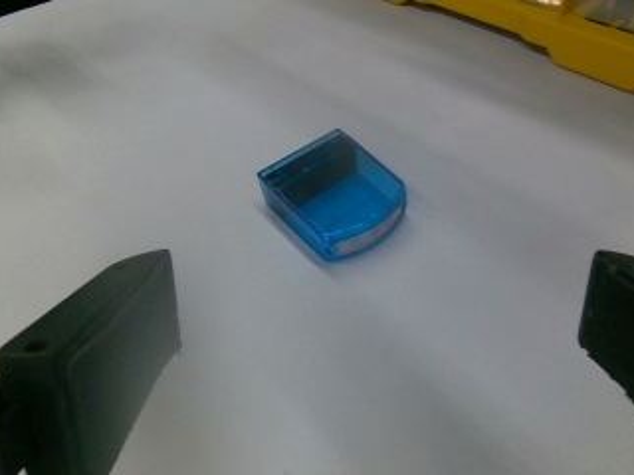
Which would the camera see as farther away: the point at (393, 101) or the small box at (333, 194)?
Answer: The point at (393, 101) is further away.
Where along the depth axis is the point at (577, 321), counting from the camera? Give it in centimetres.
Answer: The depth is 15.9 centimetres.
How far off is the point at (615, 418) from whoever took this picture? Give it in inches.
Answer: That's 5.4 inches.
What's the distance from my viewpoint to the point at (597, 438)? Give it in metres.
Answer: Roughly 0.134 metres.
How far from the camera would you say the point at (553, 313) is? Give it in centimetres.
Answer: Roughly 16.3 centimetres.
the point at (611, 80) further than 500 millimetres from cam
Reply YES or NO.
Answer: NO
